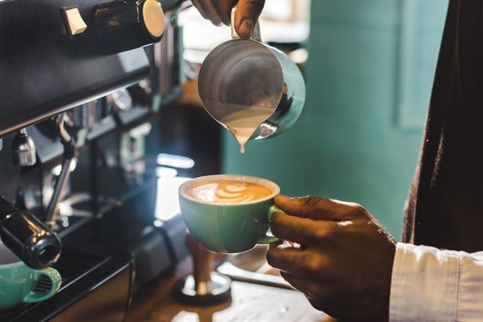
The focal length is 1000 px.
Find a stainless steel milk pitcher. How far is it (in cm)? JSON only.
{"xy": [252, 88], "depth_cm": 103.8}
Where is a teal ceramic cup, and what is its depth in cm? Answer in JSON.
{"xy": [229, 216], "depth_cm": 90.8}
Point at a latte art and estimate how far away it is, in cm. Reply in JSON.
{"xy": [228, 192], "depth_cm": 97.3}
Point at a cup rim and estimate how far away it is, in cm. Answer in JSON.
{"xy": [231, 177], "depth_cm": 99.4}
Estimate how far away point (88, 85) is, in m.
0.92
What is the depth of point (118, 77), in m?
0.96
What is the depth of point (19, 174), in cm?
102.8
